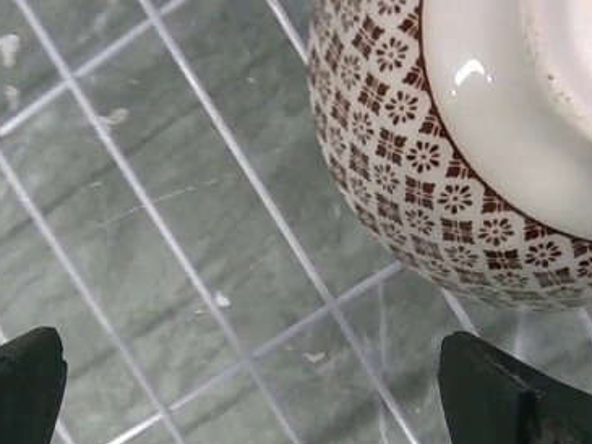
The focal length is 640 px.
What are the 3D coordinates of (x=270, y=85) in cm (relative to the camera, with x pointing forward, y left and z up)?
(20.5, 0.8, 4.3)

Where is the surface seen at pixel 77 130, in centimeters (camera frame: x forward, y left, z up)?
(20.8, 7.1, 3.0)

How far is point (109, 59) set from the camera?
0.677 feet

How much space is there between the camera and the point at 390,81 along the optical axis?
0.373ft

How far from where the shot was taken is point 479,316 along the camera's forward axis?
205mm

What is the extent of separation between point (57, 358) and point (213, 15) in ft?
0.385

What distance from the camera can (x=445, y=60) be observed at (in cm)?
10.6

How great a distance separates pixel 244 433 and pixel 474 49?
15.3 cm

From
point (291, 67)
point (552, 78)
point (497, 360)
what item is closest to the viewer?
point (552, 78)

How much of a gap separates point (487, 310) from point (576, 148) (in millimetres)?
114

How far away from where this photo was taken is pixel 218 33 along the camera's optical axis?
20.5 centimetres

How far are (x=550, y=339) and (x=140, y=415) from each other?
0.138m

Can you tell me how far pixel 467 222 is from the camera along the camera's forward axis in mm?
115

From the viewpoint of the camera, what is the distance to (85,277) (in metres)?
0.210

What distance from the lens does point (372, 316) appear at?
20.7 centimetres

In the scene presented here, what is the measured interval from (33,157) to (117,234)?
3.7cm

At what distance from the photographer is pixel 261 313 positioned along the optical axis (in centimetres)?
20.8

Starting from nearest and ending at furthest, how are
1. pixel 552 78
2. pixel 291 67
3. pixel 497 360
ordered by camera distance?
1. pixel 552 78
2. pixel 497 360
3. pixel 291 67

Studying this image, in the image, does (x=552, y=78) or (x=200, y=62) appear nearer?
(x=552, y=78)

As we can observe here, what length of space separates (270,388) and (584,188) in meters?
0.134

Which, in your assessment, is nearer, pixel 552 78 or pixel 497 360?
pixel 552 78

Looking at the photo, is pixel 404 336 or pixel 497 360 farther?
pixel 404 336

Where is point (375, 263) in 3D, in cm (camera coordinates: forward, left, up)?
(20.6, -2.5, -1.3)
